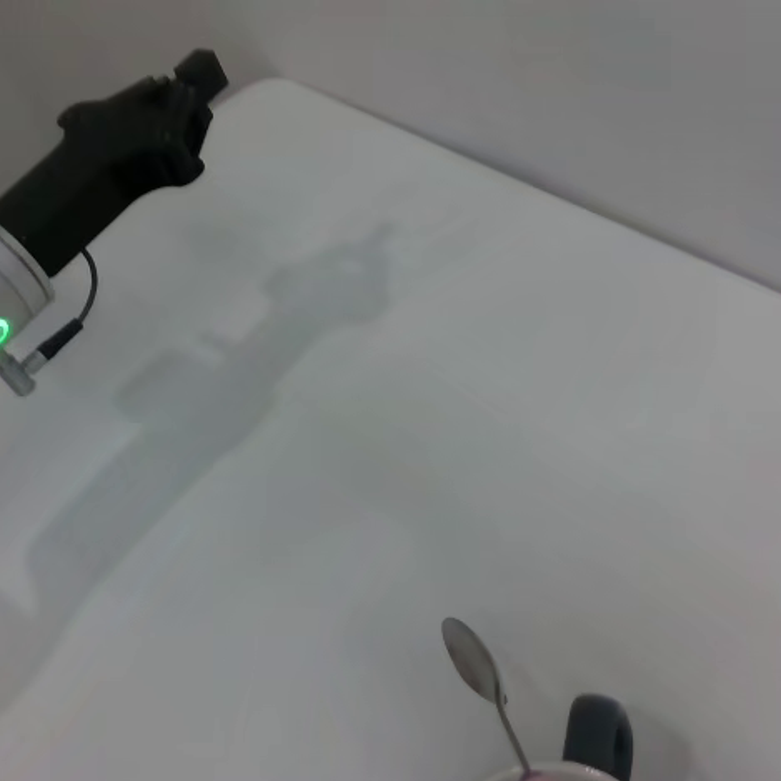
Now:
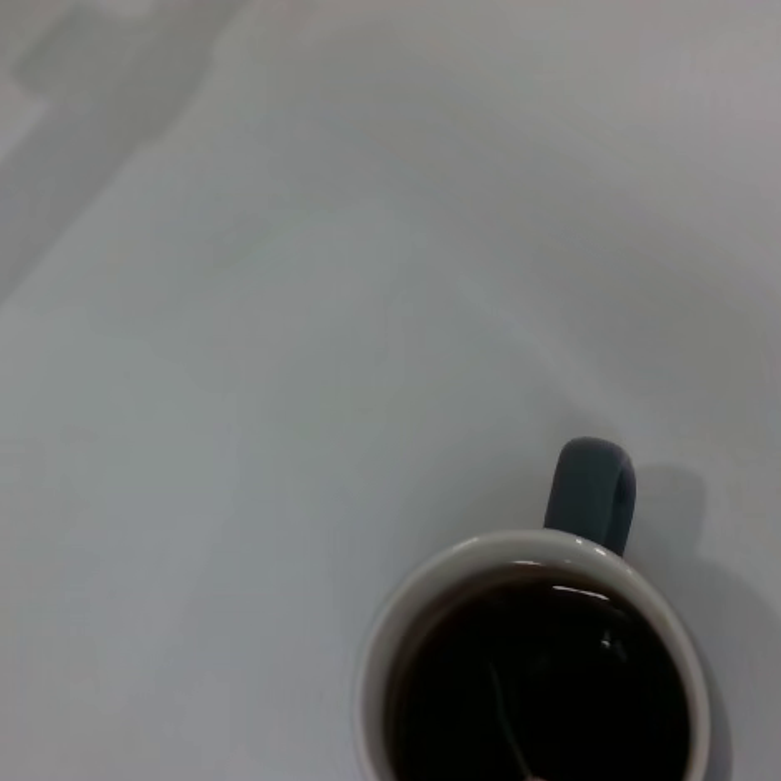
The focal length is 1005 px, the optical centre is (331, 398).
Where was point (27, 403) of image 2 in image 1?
[97, 678]
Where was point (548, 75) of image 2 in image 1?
[520, 407]
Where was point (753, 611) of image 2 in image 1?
out of view
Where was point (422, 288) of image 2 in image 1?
[431, 573]
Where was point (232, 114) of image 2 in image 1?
[270, 435]
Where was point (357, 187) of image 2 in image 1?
[373, 492]
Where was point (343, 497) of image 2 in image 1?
[374, 751]
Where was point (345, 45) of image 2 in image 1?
[359, 383]
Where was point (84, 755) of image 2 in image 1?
out of view
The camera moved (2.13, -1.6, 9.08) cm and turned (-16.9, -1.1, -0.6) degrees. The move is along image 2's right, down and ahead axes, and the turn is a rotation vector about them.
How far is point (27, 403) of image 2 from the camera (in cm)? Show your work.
Match in image 1: (97, 678)
Lens distortion: small
Corrected for the turn = (97, 678) rotated by (16.9, 1.1, 0.6) degrees = (124, 372)
Parallax in x = 124 - 27 = 97 px
Pixels from centre = 124 - 331 = -207 px
Depth = (focal length · move right - pixels from centre · move ahead) / parallax = (1005 · 2.13 - (-207) · 9.08) / 97 = (2140.65 - (-1879.56)) / 97 = 4020.21 / 97 = 41.4 cm
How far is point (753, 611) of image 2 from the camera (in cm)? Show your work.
Match in image 1: out of view, so can't triangulate
Estimated depth ≈ 30.2 cm
